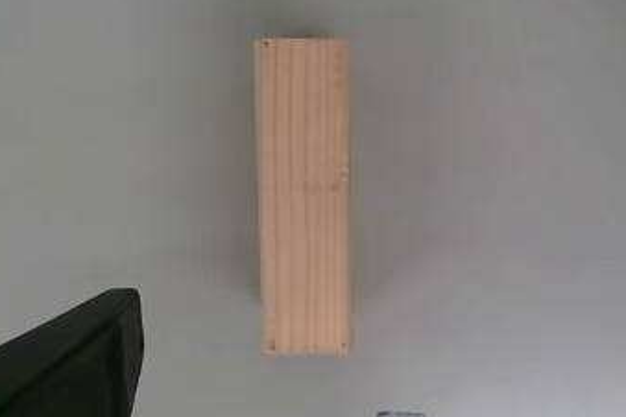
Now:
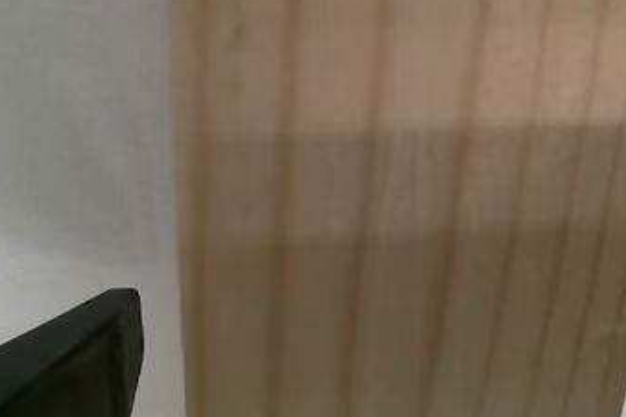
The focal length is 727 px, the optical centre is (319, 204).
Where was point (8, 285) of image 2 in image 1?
[176, 189]
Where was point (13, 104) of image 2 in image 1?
[183, 120]
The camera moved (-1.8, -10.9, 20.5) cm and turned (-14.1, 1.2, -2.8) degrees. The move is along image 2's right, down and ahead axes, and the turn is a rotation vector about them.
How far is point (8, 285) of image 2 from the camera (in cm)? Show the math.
In image 1: (176, 189)
Lens distortion: small
Corrected for the turn = (176, 189) rotated by (14.1, -1.2, 2.8) degrees = (160, -3)
Parallax in y = -3 - 285 = -288 px
Pixels from centre = -3 - 204 = -207 px
Depth = (focal length * move down - pixels from centre * move ahead) / parallax = (727 * (-10.9) - (-207) * 20.5) / (-288) = (-7924.3 - (-4243.5)) / (-288) = -3680.8 / (-288) = 12.8 cm
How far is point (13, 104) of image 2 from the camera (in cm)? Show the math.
In image 1: (183, 120)
Lens distortion: small
Corrected for the turn = (183, 120) rotated by (14.1, -1.2, 2.8) degrees = (167, -79)
Parallax in y = -79 - 104 = -183 px
Pixels from centre = -79 - 204 = -283 px
Depth = (focal length * move down - pixels from centre * move ahead) / parallax = (727 * (-10.9) - (-283) * 20.5) / (-183) = (-7924.3 - (-5801.5)) / (-183) = -2122.8 / (-183) = 11.6 cm
